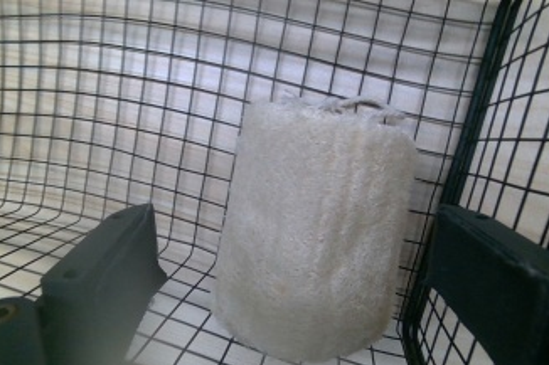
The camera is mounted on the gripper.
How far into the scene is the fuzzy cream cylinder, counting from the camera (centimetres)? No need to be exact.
about 11 cm

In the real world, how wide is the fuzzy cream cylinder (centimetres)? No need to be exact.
about 6 cm

